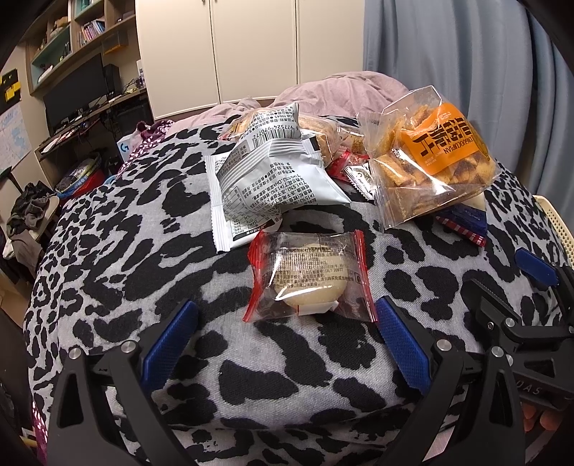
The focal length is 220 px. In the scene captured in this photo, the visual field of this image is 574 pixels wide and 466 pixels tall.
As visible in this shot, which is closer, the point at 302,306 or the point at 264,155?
the point at 302,306

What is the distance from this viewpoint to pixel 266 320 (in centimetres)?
11.3

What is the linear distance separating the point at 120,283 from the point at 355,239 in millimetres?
167

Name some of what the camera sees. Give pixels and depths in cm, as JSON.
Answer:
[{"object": "crisp bag", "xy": [431, 161], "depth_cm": 12.6}, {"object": "packets", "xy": [266, 179], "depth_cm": 12.2}, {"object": "pillow", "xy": [344, 86], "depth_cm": 69.8}, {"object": "cake wrapper", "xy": [309, 276], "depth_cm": 10.4}]

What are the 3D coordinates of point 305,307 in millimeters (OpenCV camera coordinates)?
(9, 33, 100)

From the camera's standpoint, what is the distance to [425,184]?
12.9 cm

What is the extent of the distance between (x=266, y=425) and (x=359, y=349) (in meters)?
0.06

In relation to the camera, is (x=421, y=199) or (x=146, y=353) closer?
(x=146, y=353)

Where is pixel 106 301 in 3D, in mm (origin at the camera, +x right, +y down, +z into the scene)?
(-129, 47, 115)

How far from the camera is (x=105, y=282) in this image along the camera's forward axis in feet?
0.41

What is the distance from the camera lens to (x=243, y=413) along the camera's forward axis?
3.10 inches

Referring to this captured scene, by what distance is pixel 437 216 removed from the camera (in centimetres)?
15.4

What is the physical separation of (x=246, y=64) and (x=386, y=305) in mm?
1297

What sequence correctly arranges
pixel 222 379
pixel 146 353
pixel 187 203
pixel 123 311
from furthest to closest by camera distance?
pixel 187 203 → pixel 123 311 → pixel 222 379 → pixel 146 353

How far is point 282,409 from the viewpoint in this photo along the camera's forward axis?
0.08m

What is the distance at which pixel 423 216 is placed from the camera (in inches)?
6.42

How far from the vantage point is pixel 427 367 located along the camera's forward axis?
0.06 meters

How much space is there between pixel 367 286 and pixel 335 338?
34mm
